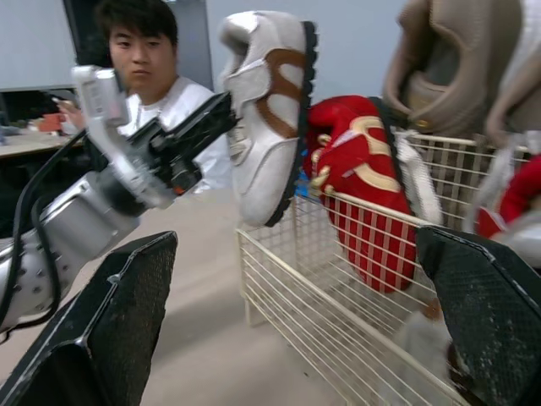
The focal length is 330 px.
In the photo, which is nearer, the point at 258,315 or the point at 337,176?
the point at 337,176

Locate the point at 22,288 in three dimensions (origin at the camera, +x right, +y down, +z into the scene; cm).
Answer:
(-16.8, 5.6, 22.0)

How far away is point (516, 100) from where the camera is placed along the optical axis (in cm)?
19.6

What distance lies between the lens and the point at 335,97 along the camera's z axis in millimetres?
264

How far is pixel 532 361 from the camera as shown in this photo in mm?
58

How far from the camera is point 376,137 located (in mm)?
247

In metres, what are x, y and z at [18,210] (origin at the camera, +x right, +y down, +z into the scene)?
(-0.177, 0.003, 0.229)

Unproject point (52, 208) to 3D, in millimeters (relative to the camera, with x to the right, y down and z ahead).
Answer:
(-161, 2, 241)

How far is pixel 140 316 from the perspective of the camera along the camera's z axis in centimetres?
7.3

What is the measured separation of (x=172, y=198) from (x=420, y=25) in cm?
22.9

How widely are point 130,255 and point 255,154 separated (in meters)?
0.173

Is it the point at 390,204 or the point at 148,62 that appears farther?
the point at 148,62

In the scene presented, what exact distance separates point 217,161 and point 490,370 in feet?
2.669

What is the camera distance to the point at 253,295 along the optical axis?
0.329m

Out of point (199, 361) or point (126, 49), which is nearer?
point (199, 361)

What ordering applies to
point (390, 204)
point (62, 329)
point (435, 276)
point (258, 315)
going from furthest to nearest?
1. point (258, 315)
2. point (390, 204)
3. point (435, 276)
4. point (62, 329)

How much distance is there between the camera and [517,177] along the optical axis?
16.3 cm

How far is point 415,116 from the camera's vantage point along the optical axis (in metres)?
0.253

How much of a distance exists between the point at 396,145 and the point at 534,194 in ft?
0.358

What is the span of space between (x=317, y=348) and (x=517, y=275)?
0.257 m

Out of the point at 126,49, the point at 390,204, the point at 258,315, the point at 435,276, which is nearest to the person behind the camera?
the point at 435,276

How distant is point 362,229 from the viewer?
24.8 centimetres

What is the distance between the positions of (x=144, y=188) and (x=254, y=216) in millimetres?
83
